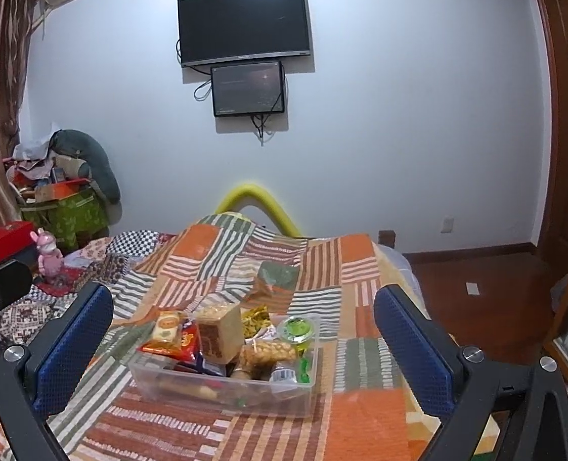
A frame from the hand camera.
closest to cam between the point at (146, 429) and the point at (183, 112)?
point at (146, 429)

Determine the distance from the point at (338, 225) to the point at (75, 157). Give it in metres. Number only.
1.70

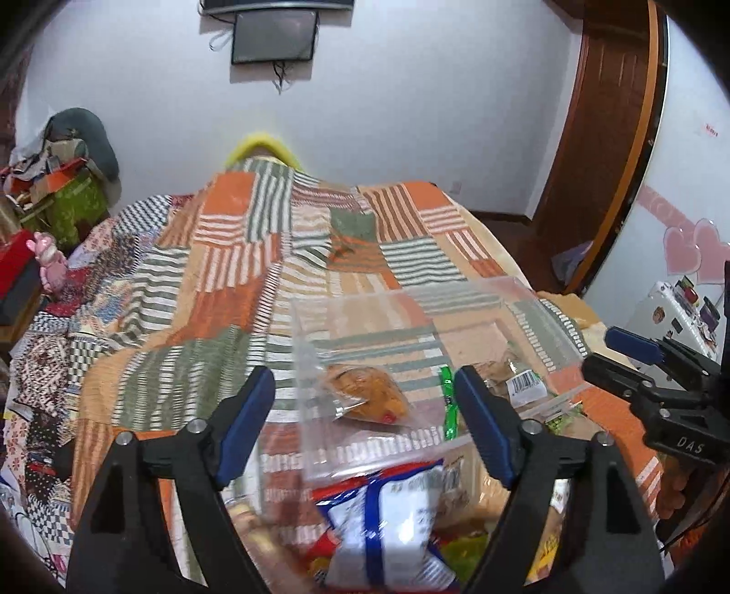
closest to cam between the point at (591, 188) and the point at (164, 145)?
point at (164, 145)

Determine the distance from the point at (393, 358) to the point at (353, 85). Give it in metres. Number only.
1.44

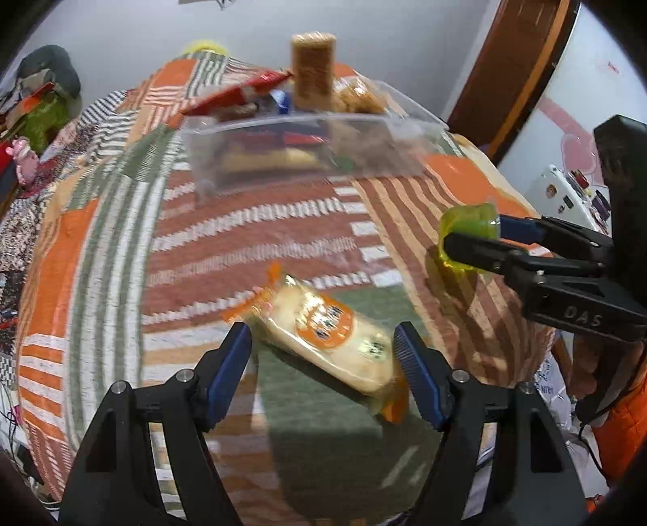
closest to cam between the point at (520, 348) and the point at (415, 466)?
point at (415, 466)

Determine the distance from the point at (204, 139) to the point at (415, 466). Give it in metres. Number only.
0.27

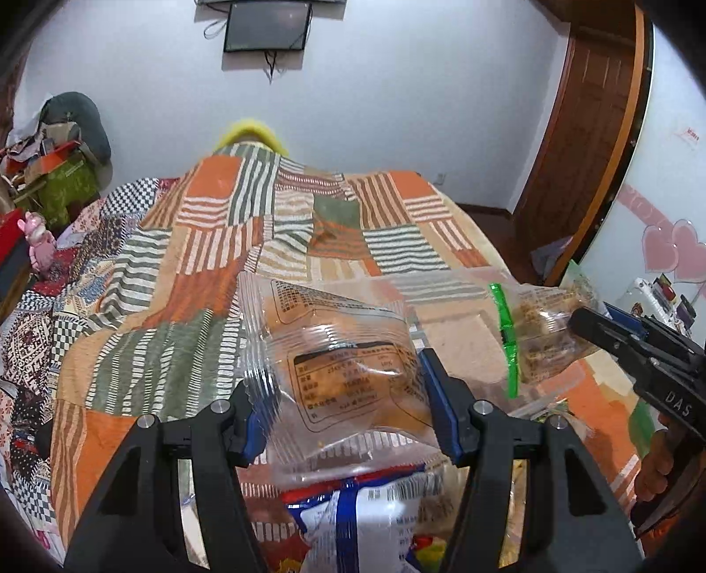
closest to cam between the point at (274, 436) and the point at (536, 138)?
point at (274, 436)

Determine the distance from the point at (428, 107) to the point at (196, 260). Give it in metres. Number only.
1.57

